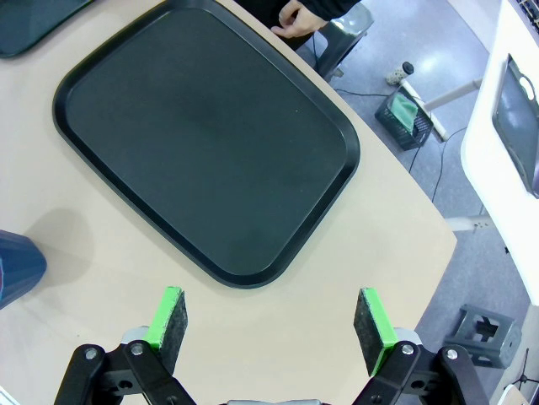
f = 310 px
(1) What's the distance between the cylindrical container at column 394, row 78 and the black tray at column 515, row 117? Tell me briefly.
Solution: Close to 109.1cm.
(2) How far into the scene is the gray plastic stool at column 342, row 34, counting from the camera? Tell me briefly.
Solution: Roughly 103.7cm from the viewpoint.
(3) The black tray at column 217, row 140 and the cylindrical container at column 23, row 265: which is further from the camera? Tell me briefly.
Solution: The black tray, by depth.
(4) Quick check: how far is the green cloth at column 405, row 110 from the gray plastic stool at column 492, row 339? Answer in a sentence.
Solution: It's about 142.6cm.
